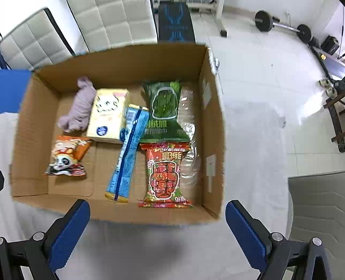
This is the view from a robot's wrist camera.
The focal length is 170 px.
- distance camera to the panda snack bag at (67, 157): 23.4 centimeters.
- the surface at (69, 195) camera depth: 25.7 centimeters.
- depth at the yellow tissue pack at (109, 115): 25.3 centimeters.
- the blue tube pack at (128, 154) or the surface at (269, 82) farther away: The surface at (269, 82).
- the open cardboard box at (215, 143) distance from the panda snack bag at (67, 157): 23.2 centimeters.
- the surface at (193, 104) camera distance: 29.7 centimeters.
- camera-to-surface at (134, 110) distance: 26.7 centimeters.
